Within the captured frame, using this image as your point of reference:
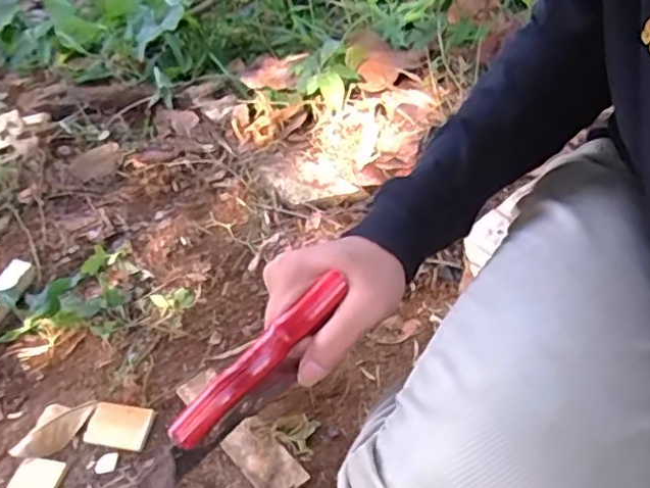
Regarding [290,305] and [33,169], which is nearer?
[290,305]

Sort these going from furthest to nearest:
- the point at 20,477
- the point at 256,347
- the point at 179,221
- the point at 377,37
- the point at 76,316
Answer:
1. the point at 377,37
2. the point at 179,221
3. the point at 76,316
4. the point at 20,477
5. the point at 256,347

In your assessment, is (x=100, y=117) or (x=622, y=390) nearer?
(x=622, y=390)

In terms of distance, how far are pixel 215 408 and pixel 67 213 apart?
81.4cm

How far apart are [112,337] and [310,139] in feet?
1.532

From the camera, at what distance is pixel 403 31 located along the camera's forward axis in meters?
1.104

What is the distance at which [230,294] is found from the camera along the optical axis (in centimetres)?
87.1

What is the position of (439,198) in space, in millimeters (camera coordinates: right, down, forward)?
(78, -31, 431)

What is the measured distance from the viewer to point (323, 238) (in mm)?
922

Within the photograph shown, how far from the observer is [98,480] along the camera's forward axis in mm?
653

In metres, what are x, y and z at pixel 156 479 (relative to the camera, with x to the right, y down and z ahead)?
(-0.178, 0.249, 0.651)

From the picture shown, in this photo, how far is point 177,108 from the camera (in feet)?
3.876

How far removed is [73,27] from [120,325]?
847 mm

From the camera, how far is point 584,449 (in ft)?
0.796

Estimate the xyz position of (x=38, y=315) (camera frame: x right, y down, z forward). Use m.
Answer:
(-0.396, 0.099, 0.841)

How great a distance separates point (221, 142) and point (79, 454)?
24.27 inches

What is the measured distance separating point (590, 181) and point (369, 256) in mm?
190

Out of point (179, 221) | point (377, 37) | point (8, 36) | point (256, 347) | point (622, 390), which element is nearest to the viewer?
point (622, 390)

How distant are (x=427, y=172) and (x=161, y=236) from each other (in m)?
0.650

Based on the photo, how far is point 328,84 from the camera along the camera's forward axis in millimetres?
1083

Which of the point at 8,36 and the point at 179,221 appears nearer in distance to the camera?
the point at 179,221

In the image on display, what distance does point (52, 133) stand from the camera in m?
1.174

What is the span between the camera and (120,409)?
696 millimetres
